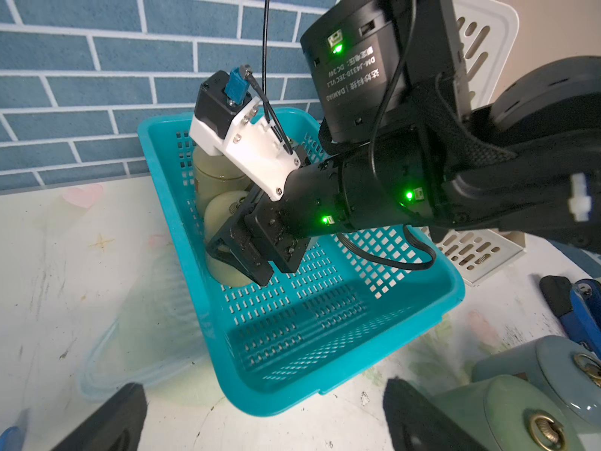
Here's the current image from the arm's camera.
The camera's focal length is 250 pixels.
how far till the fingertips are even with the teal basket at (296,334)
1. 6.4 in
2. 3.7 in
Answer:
1
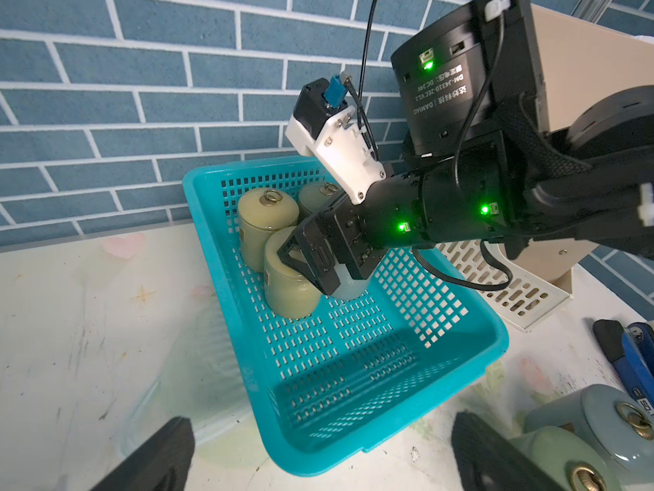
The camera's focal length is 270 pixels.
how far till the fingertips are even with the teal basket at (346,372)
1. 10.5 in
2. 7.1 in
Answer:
2
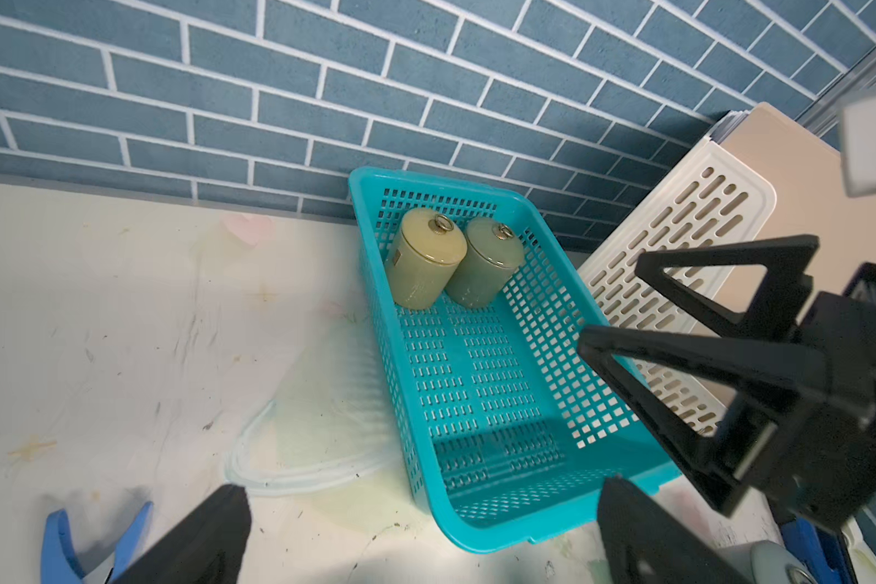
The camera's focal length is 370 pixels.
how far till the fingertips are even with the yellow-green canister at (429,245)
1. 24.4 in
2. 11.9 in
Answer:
2
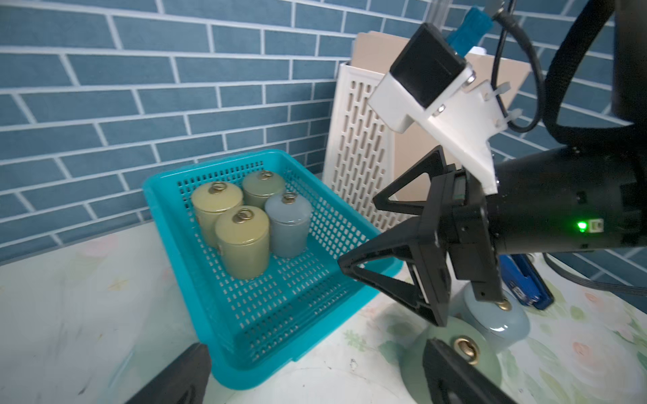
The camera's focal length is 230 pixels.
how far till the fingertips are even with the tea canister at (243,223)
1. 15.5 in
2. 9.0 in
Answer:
2
